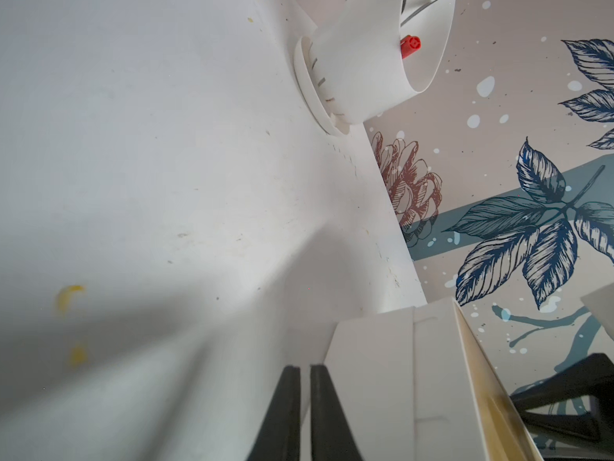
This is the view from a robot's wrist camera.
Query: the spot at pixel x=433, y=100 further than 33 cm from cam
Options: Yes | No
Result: Yes
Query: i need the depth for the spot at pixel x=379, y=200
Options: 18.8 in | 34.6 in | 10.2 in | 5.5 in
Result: 18.8 in
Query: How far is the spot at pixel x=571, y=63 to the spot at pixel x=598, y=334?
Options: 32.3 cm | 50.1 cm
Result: 50.1 cm
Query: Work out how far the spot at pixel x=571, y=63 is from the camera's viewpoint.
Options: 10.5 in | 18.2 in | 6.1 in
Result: 18.2 in
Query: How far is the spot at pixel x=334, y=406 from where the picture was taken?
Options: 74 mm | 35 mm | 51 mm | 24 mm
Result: 74 mm
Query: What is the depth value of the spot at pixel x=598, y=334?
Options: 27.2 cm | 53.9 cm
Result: 53.9 cm
